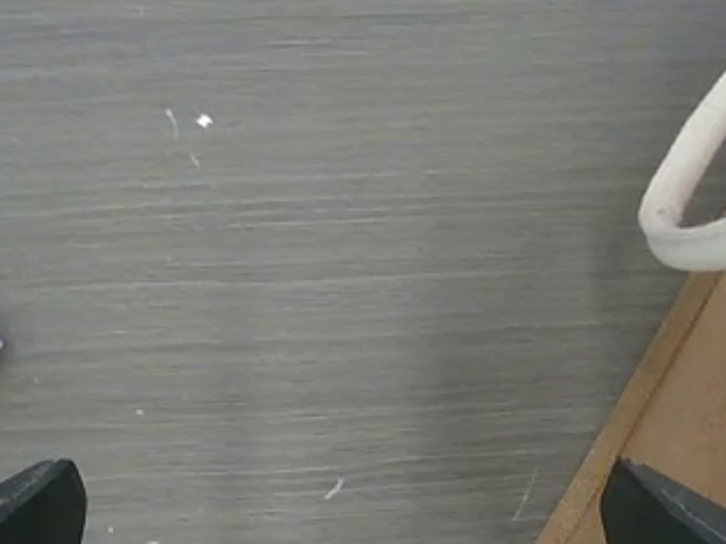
Operator: Estimate the distance from the camera to pixel column 599, row 149. (in inches)
Robot: roughly 19.8 in
Operator: Hey, which is nearer the camera, pixel column 102, row 440 or pixel column 28, row 28?
Robot: pixel column 102, row 440
Operator: Taking depth into account, what's the distance between pixel column 710, row 40 and pixel column 68, row 447 (inches)?
Robot: roughly 16.4 in
Operator: Pixel column 710, row 40 vs pixel column 361, row 526: is the first one farther from the camera?
Robot: yes
Operator: How far off is pixel column 102, row 440 from pixel column 579, row 223 (inches)?
Robot: roughly 10.5 in
Operator: How far is pixel column 68, row 447 from me, looking through this camera (inches)?
Robot: roughly 16.8 in
Operator: What's the range from the camera to pixel column 579, row 223 (inches)?
Robot: roughly 19.1 in
